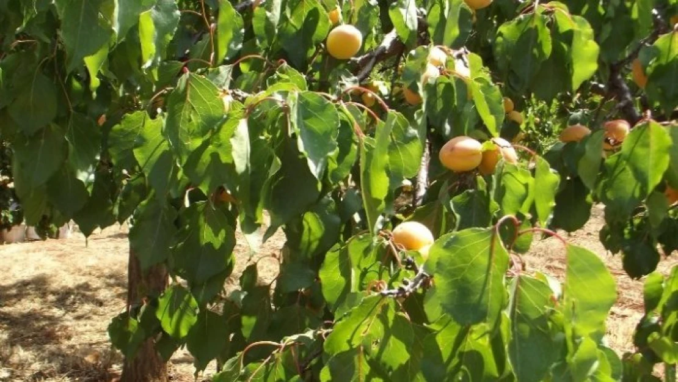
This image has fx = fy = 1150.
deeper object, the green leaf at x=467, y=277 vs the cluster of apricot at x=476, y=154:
The cluster of apricot
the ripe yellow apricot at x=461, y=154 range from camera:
1.2 m
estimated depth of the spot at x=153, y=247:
1.4 m
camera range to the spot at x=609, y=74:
1.6 m
